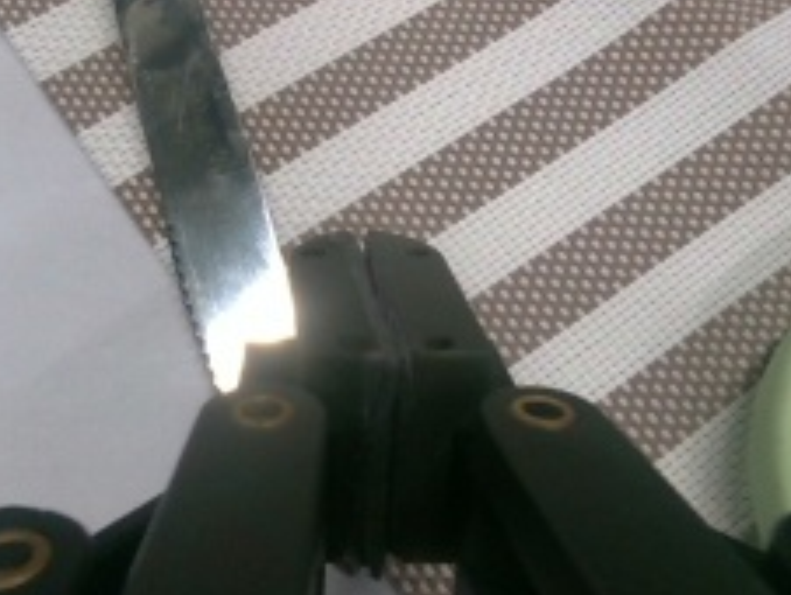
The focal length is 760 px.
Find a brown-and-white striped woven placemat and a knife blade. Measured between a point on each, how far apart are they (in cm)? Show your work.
Brown-and-white striped woven placemat: at (659, 127), depth ≈ 12.0 cm
Knife blade: at (222, 239), depth ≈ 11.1 cm
Offset in the image plane ≈ 7.1 cm
Depth offset = 12.0 - 11.1 = 0.9 cm
Total distance = sqrt(offset in the image plane^2 + depth offset^2) = sqrt(7.1^2 + 0.9^2) = 7.2 cm
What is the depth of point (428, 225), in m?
0.115
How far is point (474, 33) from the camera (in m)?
0.124
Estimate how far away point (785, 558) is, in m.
0.062
